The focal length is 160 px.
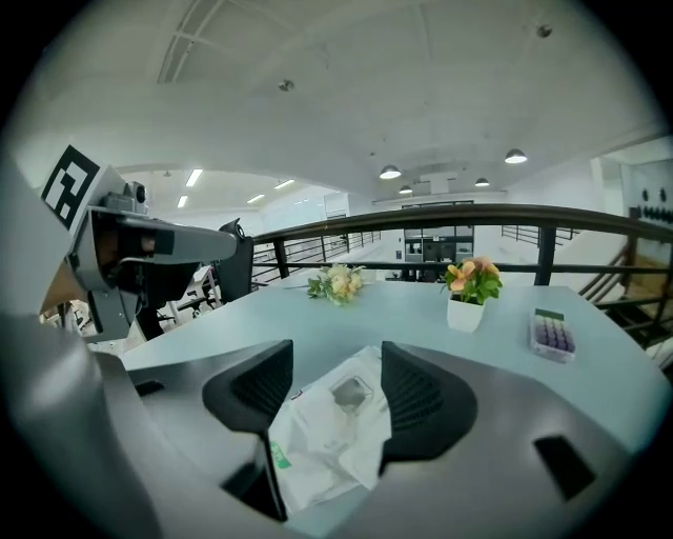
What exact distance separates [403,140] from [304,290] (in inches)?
187.28

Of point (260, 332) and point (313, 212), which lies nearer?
point (260, 332)

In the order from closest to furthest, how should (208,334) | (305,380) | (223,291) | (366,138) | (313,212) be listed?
1. (305,380)
2. (208,334)
3. (223,291)
4. (366,138)
5. (313,212)

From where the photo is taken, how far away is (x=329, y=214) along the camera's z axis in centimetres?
528.7

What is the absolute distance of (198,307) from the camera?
0.958 m

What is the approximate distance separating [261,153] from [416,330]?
10.104 feet

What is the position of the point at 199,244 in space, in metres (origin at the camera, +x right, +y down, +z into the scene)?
(-0.114, -0.018, 0.107)

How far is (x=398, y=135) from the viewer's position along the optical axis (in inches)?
125.22

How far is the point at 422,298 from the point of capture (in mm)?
409

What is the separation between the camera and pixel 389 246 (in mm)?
6768

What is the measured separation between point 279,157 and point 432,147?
13.788 ft

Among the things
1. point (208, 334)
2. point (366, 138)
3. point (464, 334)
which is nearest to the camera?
point (464, 334)

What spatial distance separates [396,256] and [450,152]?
14.561ft

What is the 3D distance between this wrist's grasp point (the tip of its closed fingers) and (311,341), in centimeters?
21.7

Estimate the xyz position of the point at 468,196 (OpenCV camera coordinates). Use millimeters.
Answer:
(4818, -2570, 4587)

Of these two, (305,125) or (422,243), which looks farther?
(422,243)

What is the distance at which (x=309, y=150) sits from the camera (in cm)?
292.0

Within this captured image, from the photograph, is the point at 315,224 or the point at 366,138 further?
the point at 366,138

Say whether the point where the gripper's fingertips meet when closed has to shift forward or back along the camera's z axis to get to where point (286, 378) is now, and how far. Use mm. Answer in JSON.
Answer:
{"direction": "back", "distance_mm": 24}

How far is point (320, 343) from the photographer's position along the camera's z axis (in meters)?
0.286

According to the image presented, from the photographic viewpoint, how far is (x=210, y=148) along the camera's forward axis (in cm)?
152.2

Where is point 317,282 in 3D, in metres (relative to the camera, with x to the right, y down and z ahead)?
(-0.065, 0.053, 0.501)

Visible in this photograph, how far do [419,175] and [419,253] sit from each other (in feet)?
10.397

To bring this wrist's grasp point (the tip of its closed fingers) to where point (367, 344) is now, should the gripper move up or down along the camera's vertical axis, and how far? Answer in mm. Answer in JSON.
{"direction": "down", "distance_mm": 90}

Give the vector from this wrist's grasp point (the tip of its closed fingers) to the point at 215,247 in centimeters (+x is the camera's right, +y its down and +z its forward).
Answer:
(-10.2, -6.9, 1.4)

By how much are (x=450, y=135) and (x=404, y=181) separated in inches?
95.35

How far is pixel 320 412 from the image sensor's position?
0.117 meters
